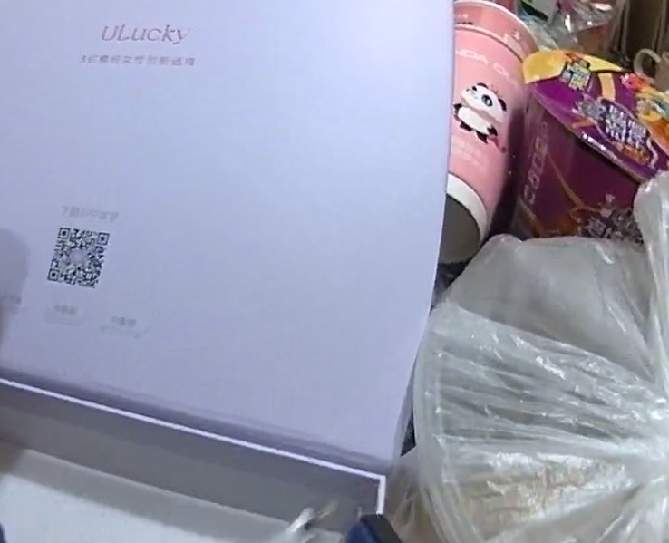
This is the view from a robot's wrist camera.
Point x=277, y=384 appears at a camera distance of 158 mm.
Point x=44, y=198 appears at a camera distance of 170 mm.
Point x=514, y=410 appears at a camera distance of 136 mm.
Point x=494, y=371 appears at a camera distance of 144 mm.
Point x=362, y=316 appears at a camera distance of 163 mm.
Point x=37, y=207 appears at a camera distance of 169 mm.
